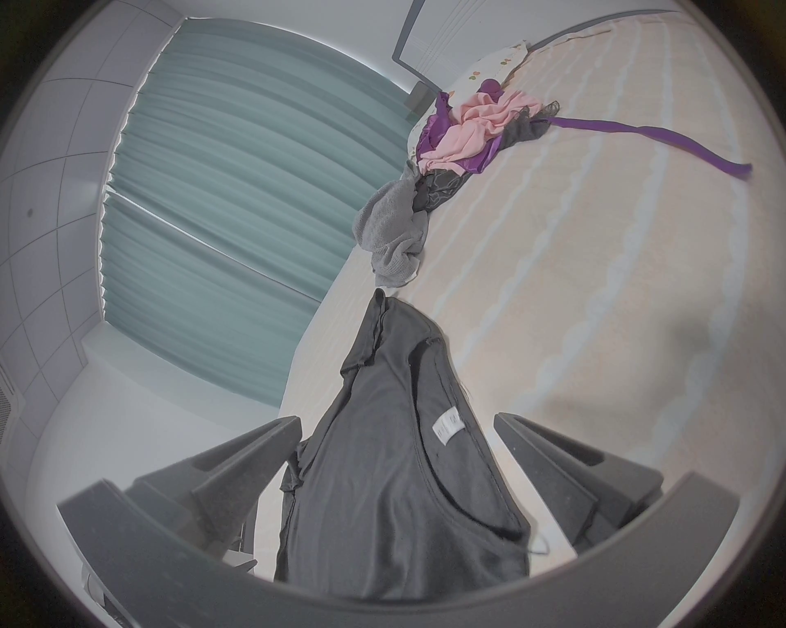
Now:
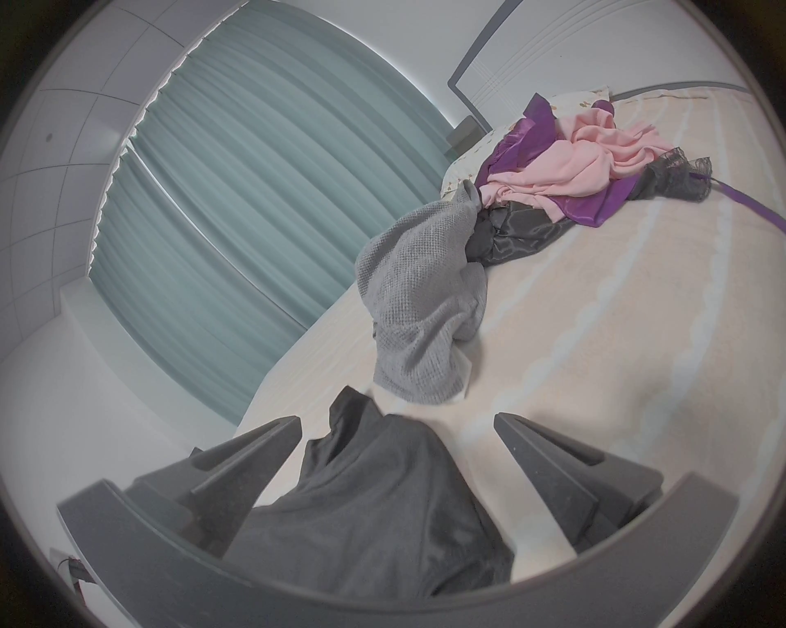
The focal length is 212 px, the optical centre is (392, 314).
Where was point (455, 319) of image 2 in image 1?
[406, 241]
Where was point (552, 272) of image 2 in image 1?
[455, 206]
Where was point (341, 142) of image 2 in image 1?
[309, 131]
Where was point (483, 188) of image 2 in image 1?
[419, 163]
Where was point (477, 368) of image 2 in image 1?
[422, 261]
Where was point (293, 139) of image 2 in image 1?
[265, 139]
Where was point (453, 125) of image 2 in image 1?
[408, 92]
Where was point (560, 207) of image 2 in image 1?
[461, 166]
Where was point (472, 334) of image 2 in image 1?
[420, 248]
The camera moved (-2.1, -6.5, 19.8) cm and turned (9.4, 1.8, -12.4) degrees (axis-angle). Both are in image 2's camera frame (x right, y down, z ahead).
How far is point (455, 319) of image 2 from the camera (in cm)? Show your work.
Same point in image 1: (406, 241)
Lens distortion: small
Without the rotation = (406, 241) rotated by (-9.4, -1.8, 12.4) degrees = (410, 282)
Disparity in x = 410 - 455 = -45 px
Pixels from centre = 410 - 392 = 18 px
Depth = (focal length · move right - pixels from centre · move ahead) / disparity = (212 · (-2.1) - 18 · 19.8) / (-45) = (-445.2 - 356.4) / (-45) = -801.6 / (-45) = 17.8 cm
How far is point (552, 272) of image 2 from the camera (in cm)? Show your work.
Same point in image 1: (455, 206)
Lens distortion: too large to triangulate
Estimated depth ≈ 17.1 cm
